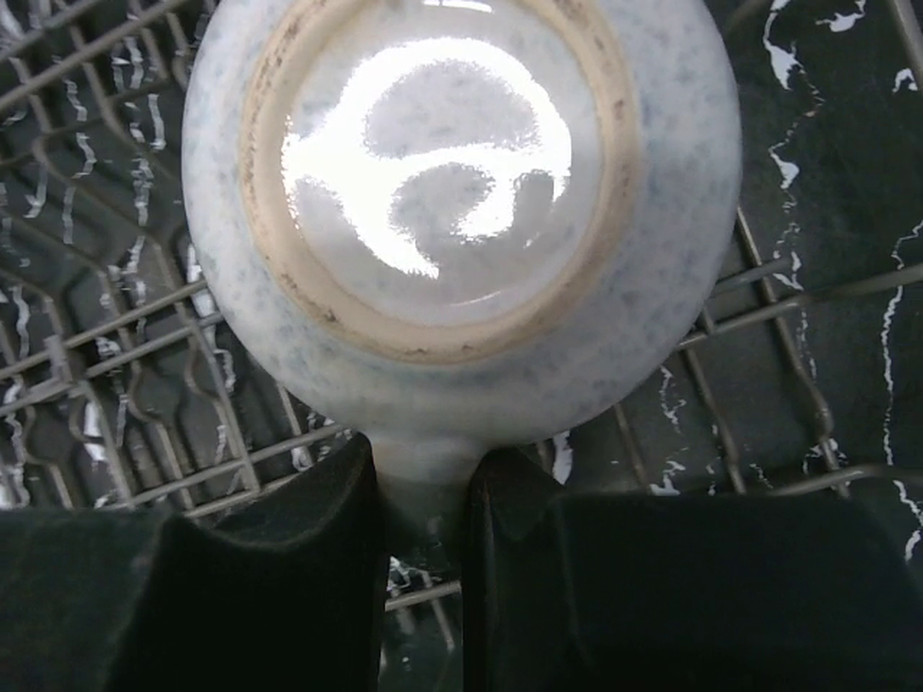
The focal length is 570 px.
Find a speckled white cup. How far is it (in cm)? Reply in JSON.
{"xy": [459, 205], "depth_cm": 7.4}
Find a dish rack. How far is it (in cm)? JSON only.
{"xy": [136, 407], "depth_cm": 23.6}
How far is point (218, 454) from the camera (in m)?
0.230
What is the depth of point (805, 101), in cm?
17.9
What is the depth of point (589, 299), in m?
0.076
